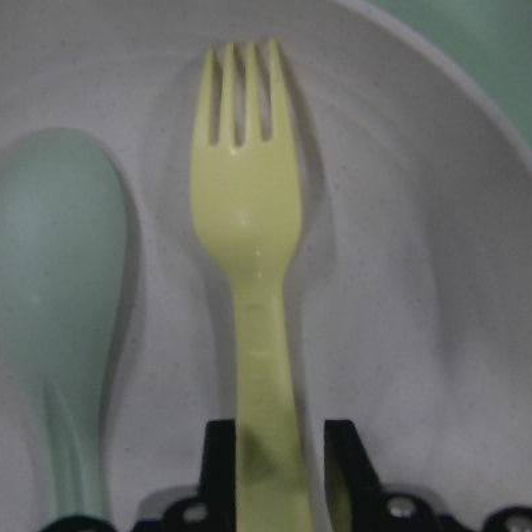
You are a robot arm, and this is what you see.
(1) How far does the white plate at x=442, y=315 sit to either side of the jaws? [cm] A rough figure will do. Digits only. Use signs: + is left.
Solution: -4
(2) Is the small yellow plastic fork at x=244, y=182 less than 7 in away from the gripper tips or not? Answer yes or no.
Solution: yes
